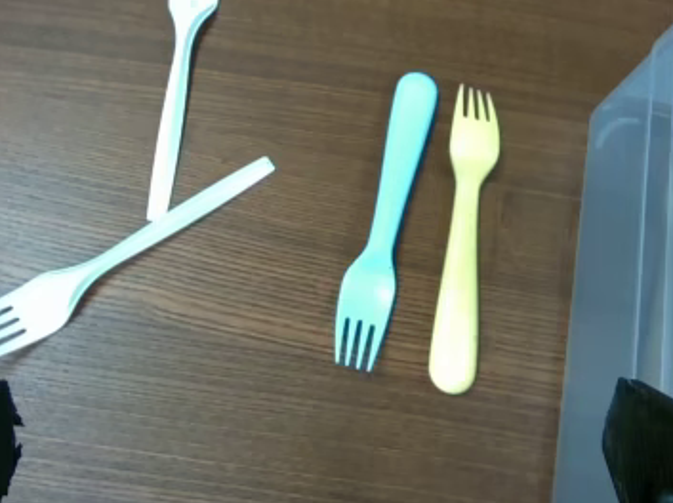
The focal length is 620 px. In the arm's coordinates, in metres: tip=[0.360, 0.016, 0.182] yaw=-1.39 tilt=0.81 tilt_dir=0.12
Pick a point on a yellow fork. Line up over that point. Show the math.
Yellow fork: at (475, 124)
Spot straight below the gripper: (281, 415)
Error right in the picture ≈ 0.097 m
Error up in the picture ≈ 0.144 m
Picture right, in the arm's axes = (cos(yaw), sin(yaw)) = (cos(-1.39), sin(-1.39)) = (0.180, -0.984)
Picture up, in the arm's axes = (-sin(yaw), cos(yaw)) = (0.984, 0.180)
Move = error right * picture right + error up * picture up = 0.097 * (0.180, -0.984) + 0.144 * (0.984, 0.180) = (0.159, -0.070) m
New position = tip + move = (0.360, 0.016) + (0.159, -0.070) = (0.519, -0.054) m
Distance to move = sqrt(0.159^2 + (-0.070)^2) = 0.174 m
Lined up before moving (within 0.02 m)? 0.174 >= 0.02, so no
